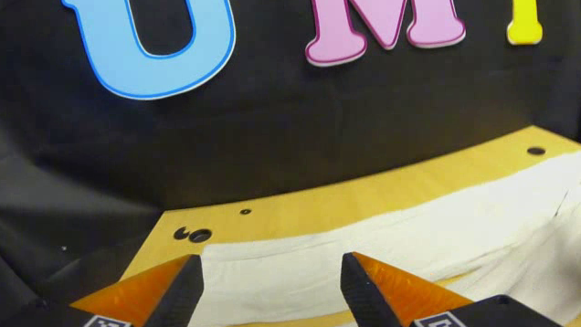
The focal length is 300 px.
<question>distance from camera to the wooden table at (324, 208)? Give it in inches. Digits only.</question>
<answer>23.9</answer>
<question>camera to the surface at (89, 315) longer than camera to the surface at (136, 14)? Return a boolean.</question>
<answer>false</answer>
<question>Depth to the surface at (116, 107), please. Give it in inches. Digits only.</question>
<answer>17.8</answer>
